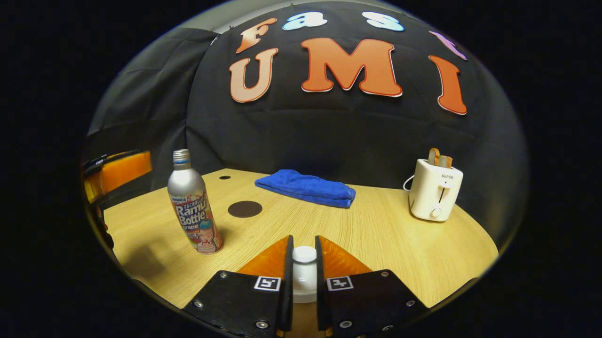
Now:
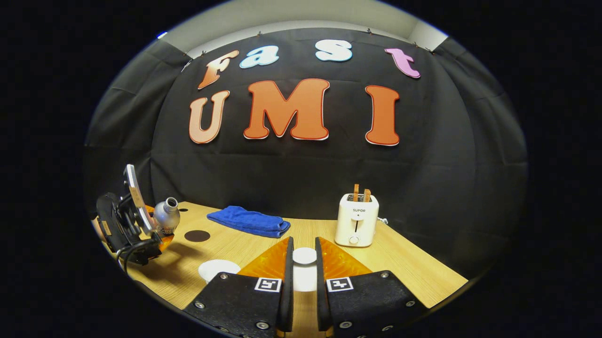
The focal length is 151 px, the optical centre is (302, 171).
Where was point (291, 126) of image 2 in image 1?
[359, 80]
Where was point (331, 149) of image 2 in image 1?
[404, 108]
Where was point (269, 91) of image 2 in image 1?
[328, 47]
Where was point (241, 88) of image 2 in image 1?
[290, 46]
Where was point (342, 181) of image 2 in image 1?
[414, 145]
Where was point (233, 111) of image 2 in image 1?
[285, 68]
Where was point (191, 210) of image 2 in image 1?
[235, 177]
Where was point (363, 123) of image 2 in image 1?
[434, 87]
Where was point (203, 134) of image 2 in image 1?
[249, 92]
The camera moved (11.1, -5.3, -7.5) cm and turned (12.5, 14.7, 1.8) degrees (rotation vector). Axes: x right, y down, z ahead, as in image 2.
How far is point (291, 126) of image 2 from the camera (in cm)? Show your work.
Match in image 1: (359, 80)
Lens distortion: too large to triangulate
Depth by eye ≈ 57.2 cm
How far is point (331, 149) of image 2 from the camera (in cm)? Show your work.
Match in image 1: (404, 108)
Lens distortion: too large to triangulate
Depth by eye ≈ 56.1 cm
